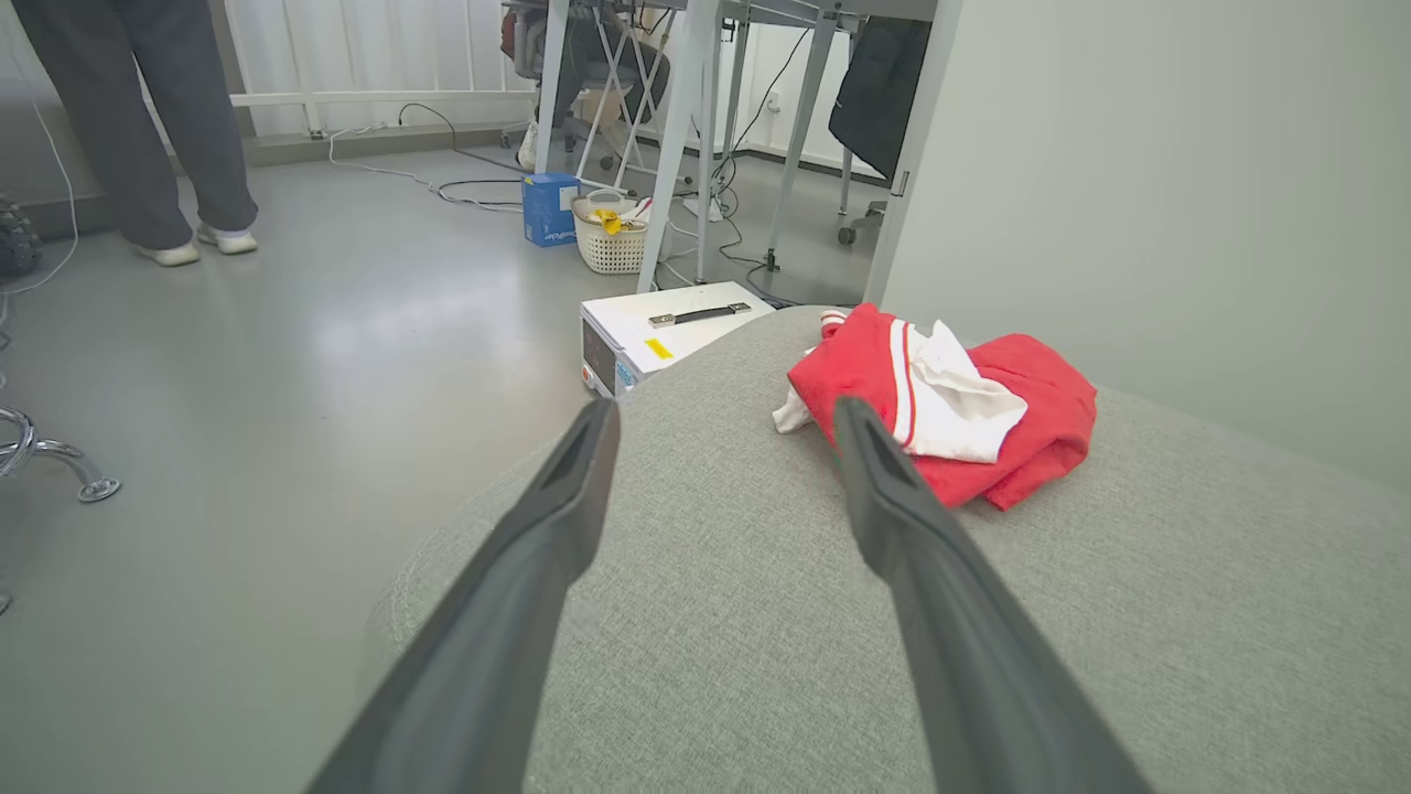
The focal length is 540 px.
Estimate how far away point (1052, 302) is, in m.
0.633
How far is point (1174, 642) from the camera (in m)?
0.223
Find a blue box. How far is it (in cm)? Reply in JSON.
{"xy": [551, 189], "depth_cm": 141.2}
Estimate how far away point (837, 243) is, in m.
1.807
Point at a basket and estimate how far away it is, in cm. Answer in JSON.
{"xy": [610, 251], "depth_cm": 130.3}
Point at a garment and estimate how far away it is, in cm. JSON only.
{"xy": [193, 97], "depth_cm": 105.2}
